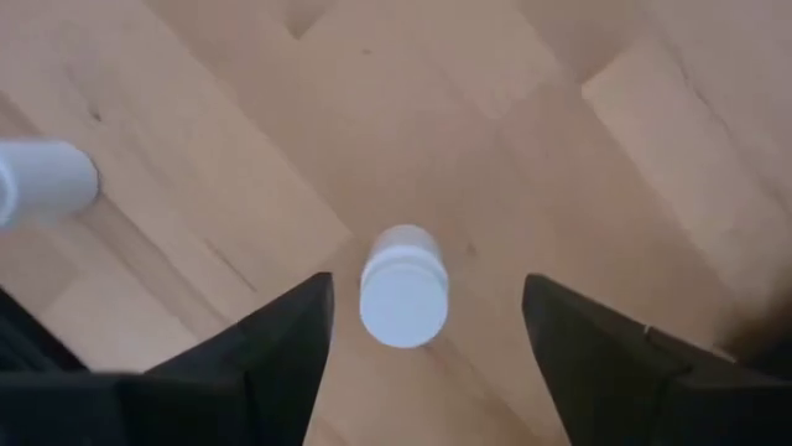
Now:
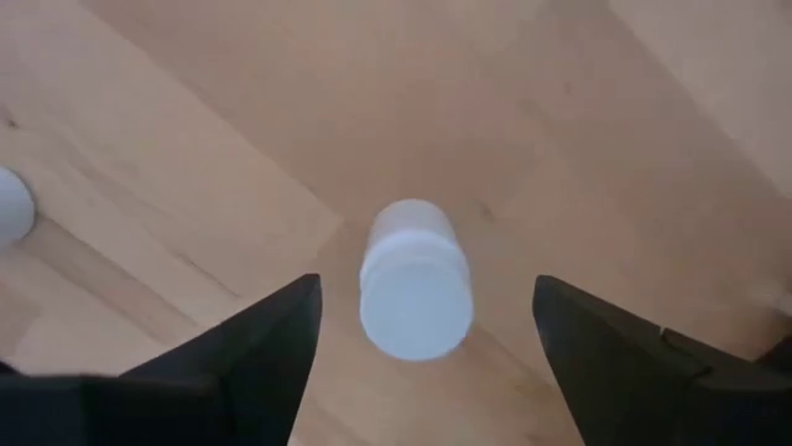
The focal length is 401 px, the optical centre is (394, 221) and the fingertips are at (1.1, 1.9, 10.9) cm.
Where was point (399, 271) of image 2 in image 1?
[395, 274]
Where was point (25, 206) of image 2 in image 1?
[90, 184]
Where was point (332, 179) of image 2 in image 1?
[347, 199]
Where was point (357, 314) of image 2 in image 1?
[357, 306]
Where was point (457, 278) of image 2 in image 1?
[438, 286]
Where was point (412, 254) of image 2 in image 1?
[407, 263]
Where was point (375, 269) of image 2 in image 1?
[376, 271]
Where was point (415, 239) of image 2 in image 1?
[410, 253]
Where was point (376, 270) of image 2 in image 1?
[377, 272]
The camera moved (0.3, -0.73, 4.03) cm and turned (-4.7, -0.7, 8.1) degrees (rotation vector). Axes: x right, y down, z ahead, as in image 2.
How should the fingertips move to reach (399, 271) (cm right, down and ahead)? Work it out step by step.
In image 1: (395, 274)
Lens distortion: small
Without the rotation = (395, 274) rotated by (4.7, 0.7, -8.1) degrees = (405, 240)
Shift in y = 240 - 271 = -31 px
Pixels from centre = 240 - 221 = 19 px
Depth = (focal length · move down - pixels from centre · move ahead) / shift = (401 · (-0.73) - 19 · 4.03) / (-31) = (-292.73 - 76.57) / (-31) = -369.3 / (-31) = 11.9 cm
Right of the camera = (x - centre x) · depth / focal length = (399 - 394) · 11.9 / 401 = 0.1 cm
Down from the camera = (y - centre y) · depth / focal length = (271 - 221) · 11.9 / 401 = 1.5 cm
From the fingertips = (right, down, depth) - fingertips = (0.1, 1.5, 11.9) - (1.1, 1.9, 10.9) = (-1.0, -0.4, 1.0) cm
Between the fingers? maybe
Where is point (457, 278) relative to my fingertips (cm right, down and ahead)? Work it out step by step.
In image 1: (438, 286)
Lens distortion: small
Without the rotation = (438, 286) rotated by (4.7, 0.7, -8.1) degrees = (449, 246)
Shift in y = 246 - 278 = -32 px
Pixels from centre = 246 - 221 = 25 px
Depth = (focal length · move down - pixels from centre · move ahead) / shift = (401 · (-0.73) - 25 · 4.03) / (-32) = (-292.73 - 100.75) / (-32) = -393.48 / (-32) = 12.3 cm
Right of the camera = (x - centre x) · depth / focal length = (457 - 394) · 12.3 / 401 = 1.9 cm
Down from the camera = (y - centre y) · depth / focal length = (278 - 221) · 12.3 / 401 = 1.7 cm
From the fingertips = (right, down, depth) - fingertips = (1.9, 1.7, 12.3) - (1.1, 1.9, 10.9) = (0.8, -0.2, 1.4) cm
Between the fingers? maybe
